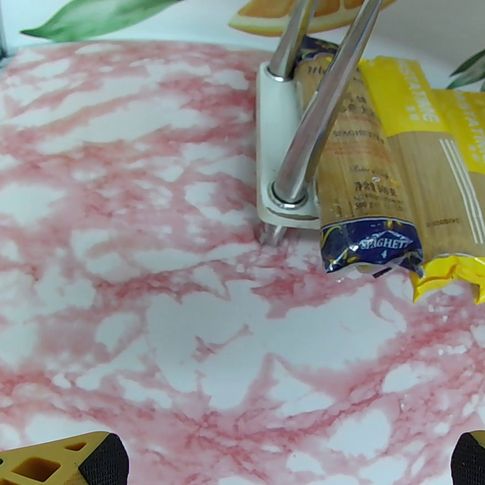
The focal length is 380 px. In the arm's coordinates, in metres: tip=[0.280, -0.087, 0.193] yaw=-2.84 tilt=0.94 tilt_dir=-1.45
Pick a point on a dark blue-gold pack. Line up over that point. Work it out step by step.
Dark blue-gold pack: at (363, 192)
Going straight down, the gripper lands at: (208, 444)
Gap right in the image ~ 0.088 m
Gap up in the image ~ 0.160 m
Image right, in the arm's axes = (cos(yaw), sin(yaw)) = (cos(-2.84), sin(-2.84)) = (-0.955, -0.297)
Image up, in the arm's axes = (-sin(yaw), cos(yaw)) = (0.297, -0.955)
Move = gap right * image right + gap up * image up = 0.088 * (-0.955, -0.297) + 0.160 * (0.297, -0.955) = (-0.037, -0.179) m
Goal = tip + move = (0.280, -0.087) + (-0.037, -0.179) = (0.243, -0.266) m
Distance to move = sqrt((-0.037)**2 + (-0.179)**2) = 0.183 m
Lined up before moving (within 0.02 m)? 0.183 >= 0.02, so no
